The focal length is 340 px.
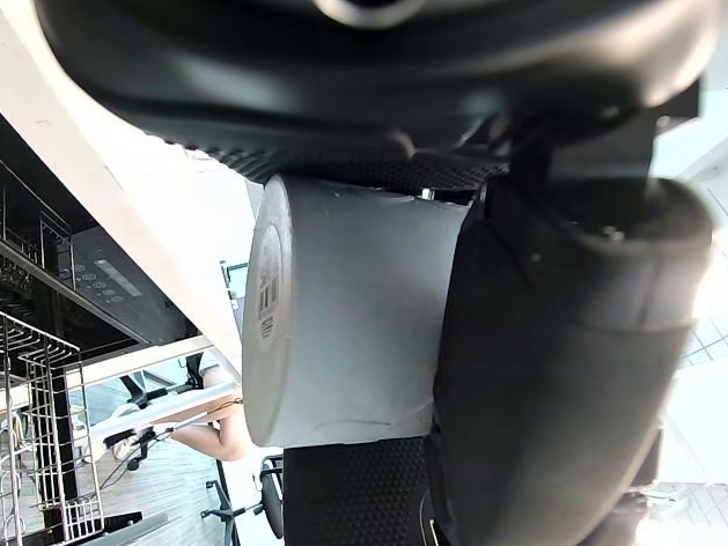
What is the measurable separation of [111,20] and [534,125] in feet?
0.178

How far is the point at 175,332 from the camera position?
2.396 feet

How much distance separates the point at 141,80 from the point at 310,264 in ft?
0.116

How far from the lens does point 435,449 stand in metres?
0.067

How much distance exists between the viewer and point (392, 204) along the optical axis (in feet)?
0.247

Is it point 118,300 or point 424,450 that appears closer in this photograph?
point 424,450

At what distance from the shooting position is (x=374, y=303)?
0.225 feet

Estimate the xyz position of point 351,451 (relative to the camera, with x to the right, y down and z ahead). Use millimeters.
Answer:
(-3, 46, 86)

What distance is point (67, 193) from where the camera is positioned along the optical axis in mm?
357

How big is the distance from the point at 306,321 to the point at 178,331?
30.36 inches

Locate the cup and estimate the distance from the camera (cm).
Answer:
[352,332], 6.7 cm

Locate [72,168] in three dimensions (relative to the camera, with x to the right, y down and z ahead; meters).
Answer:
(-0.240, -0.086, 0.299)

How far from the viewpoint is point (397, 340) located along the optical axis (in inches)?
2.72

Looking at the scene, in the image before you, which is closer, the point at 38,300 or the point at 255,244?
the point at 255,244

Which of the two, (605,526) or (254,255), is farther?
(254,255)

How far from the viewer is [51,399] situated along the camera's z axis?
2.028ft

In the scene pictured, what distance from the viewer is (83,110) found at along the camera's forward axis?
30.4 centimetres

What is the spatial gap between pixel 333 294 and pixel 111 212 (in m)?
0.376
